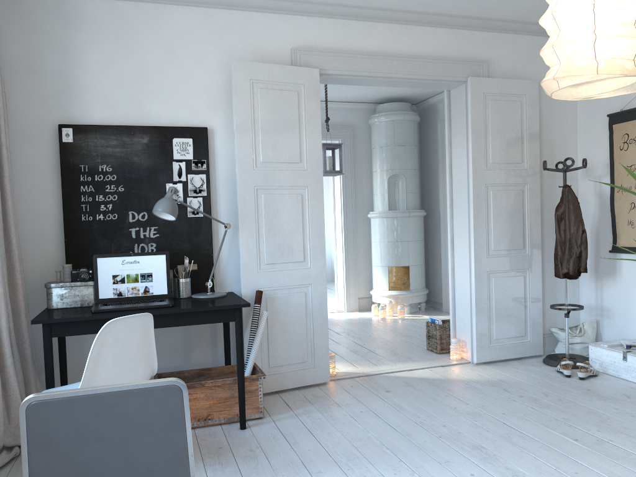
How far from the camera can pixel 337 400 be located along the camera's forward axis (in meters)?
3.75

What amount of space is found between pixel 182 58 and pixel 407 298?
4326 millimetres

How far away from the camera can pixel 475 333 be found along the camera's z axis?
178 inches

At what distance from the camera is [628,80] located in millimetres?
1777

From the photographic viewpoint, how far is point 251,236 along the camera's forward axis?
12.6 feet

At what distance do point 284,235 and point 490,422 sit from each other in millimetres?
1826

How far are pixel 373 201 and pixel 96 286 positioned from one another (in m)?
4.62

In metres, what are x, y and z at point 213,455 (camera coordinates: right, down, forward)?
(-0.56, 1.10, 2.93)

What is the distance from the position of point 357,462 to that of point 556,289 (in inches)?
115

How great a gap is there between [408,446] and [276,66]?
8.69 feet

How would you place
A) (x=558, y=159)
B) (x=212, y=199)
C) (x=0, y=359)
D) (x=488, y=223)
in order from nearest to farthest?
(x=0, y=359) → (x=212, y=199) → (x=488, y=223) → (x=558, y=159)

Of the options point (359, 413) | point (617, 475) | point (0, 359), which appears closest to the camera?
point (617, 475)

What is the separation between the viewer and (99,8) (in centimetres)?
364

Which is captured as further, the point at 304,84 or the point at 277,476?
the point at 304,84

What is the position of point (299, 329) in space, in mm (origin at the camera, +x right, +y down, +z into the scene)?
(-134, 591, 4025)

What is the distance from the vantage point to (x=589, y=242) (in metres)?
4.80

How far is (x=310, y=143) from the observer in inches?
159

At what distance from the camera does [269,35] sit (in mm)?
3998

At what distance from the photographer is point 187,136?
3791mm

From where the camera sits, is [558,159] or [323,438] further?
[558,159]

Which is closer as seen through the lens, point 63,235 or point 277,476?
point 277,476

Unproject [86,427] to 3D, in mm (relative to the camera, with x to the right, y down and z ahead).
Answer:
(-620, 479, 1475)

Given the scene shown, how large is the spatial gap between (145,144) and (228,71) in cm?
79
